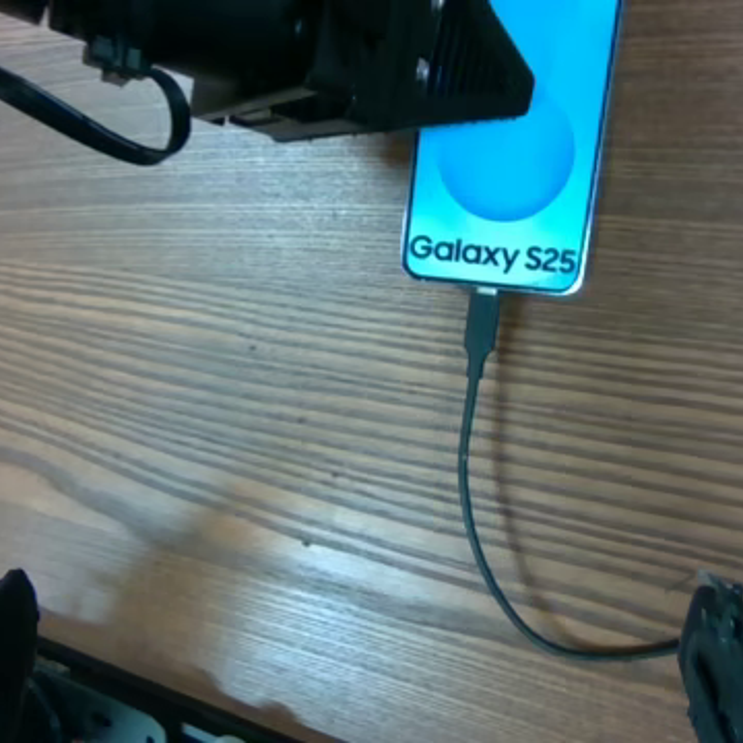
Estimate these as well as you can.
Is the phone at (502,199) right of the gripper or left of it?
right
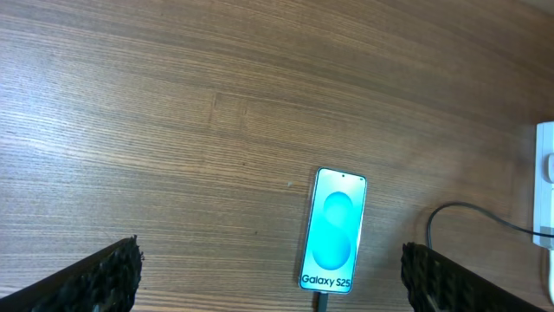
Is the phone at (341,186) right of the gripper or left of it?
right
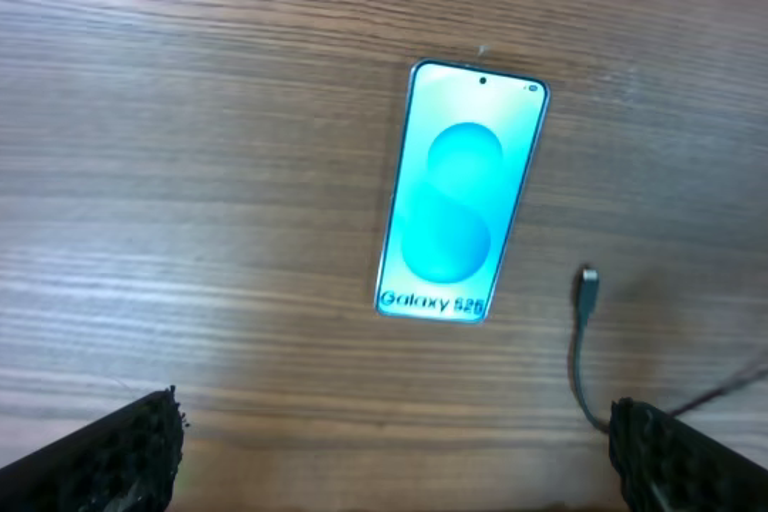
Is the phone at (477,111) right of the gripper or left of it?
right
